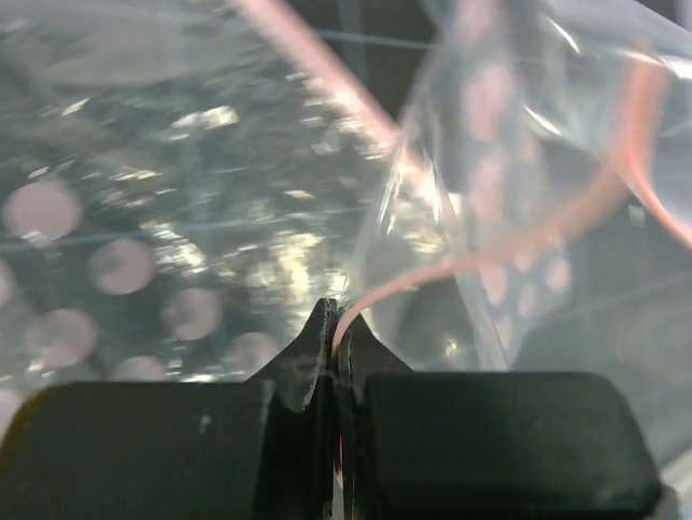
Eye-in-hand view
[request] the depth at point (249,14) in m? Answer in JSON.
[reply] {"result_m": 0.235}
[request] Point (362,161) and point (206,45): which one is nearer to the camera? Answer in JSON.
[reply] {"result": "point (206,45)"}
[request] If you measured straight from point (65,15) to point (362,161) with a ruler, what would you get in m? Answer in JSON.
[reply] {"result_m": 0.165}
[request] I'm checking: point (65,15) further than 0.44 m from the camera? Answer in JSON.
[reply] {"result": false}
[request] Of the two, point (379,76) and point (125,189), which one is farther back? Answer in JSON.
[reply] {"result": "point (379,76)"}
